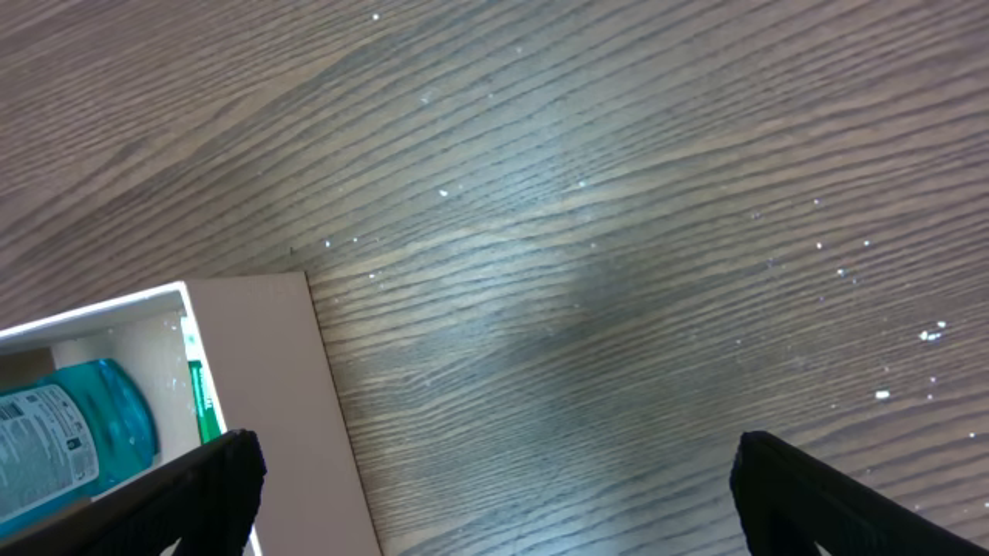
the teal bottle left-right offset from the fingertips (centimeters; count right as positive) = -22.7
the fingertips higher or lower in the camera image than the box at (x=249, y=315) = lower
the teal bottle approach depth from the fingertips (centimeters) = 14.0
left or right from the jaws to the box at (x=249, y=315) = left
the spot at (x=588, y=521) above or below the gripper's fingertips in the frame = below
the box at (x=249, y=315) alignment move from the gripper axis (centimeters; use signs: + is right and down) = (-11.5, 4.4)
